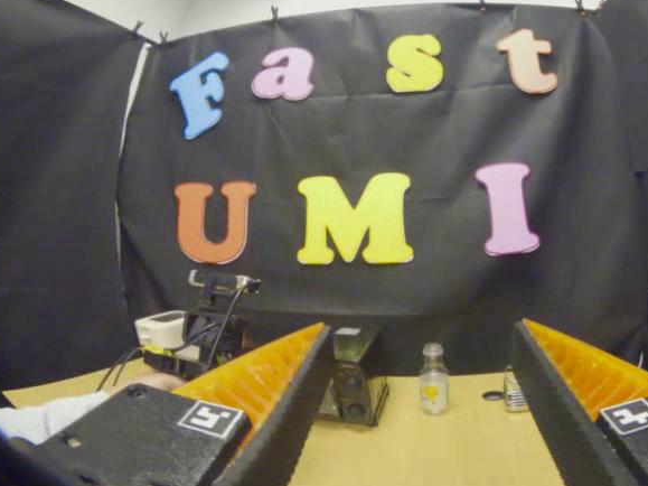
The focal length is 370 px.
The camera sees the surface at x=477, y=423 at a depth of 59.6 centimeters.
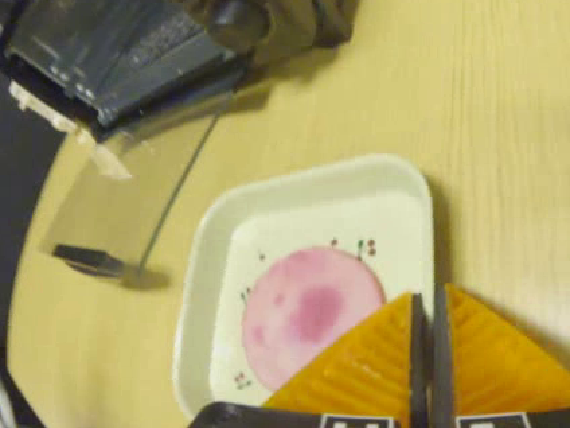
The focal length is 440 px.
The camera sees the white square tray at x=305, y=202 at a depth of 20.8 centimeters.
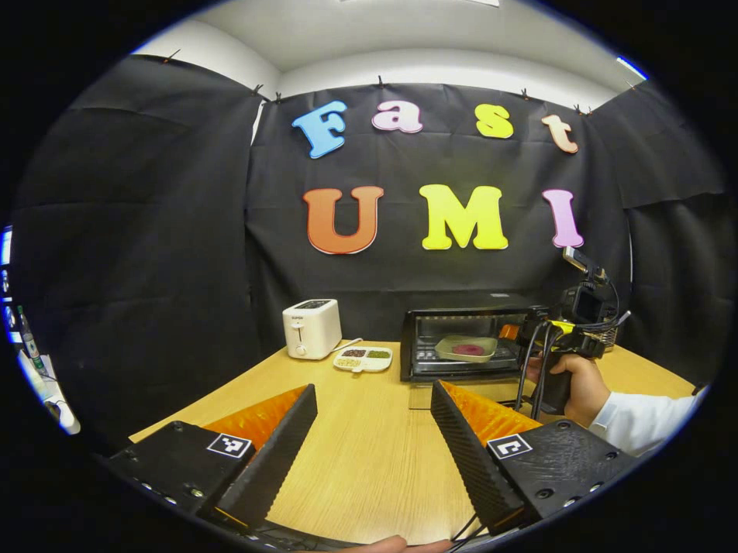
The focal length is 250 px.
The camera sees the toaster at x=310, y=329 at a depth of 63.1 centimeters.
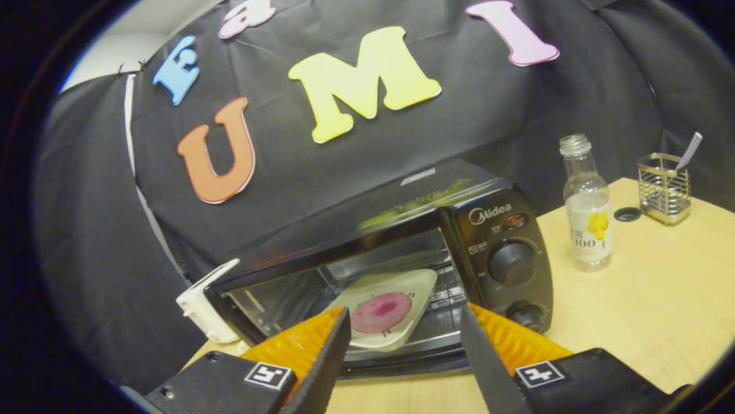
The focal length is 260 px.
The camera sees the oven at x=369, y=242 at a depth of 17.9 centimeters.
